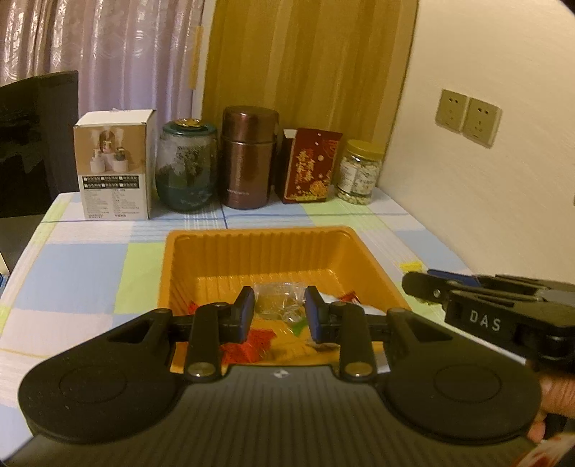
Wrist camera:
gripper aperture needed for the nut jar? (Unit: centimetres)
9.5 cm
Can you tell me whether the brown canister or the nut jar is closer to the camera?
the brown canister
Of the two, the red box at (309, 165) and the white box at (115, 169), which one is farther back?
the red box
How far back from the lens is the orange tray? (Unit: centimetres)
37.0 cm
